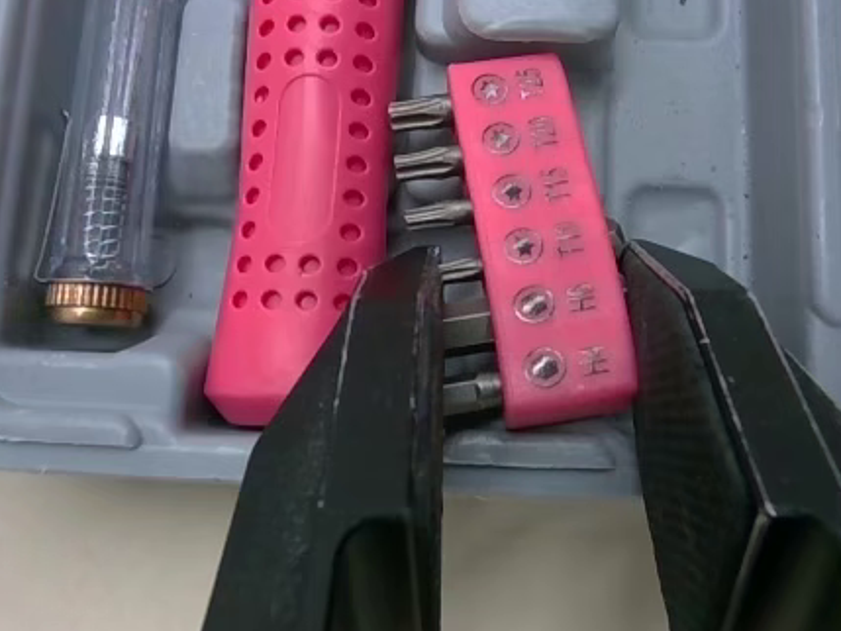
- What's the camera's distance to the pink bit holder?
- 9 cm
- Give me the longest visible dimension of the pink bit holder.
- 5 cm
